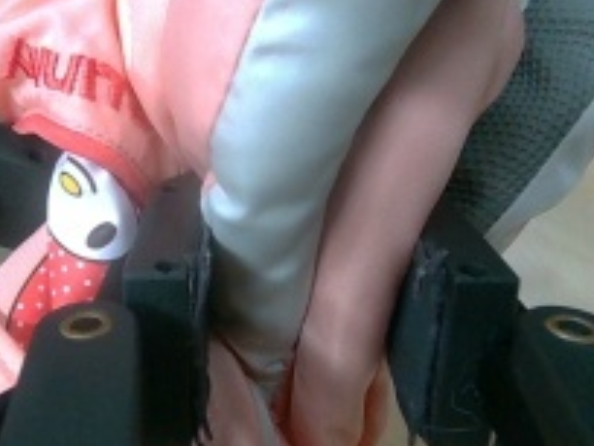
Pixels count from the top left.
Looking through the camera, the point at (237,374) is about 3.5 inches away.
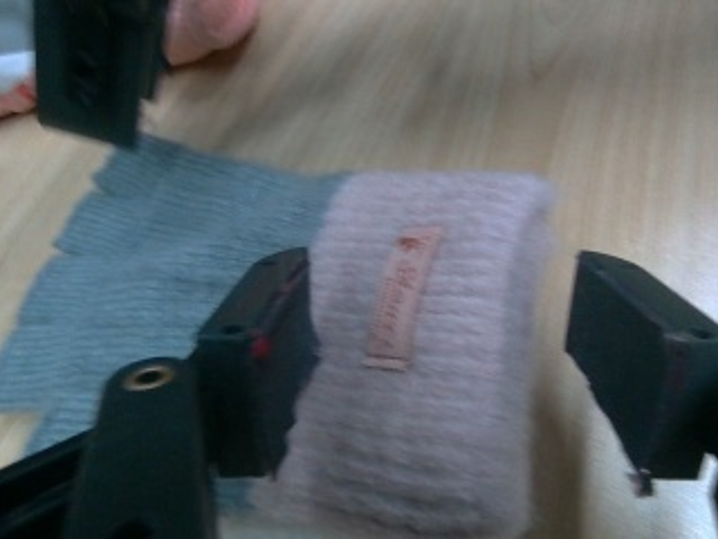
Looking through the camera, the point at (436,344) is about 4.5 inches away.
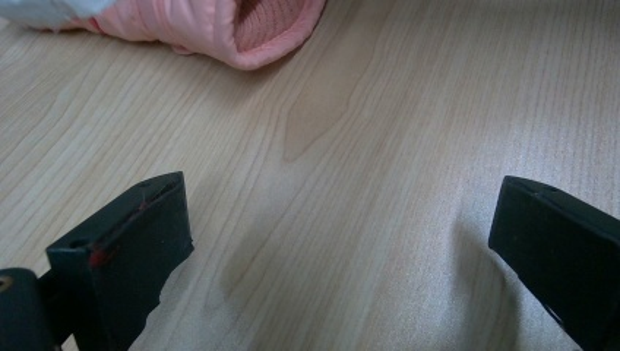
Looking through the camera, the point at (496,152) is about 4.5 inches away.
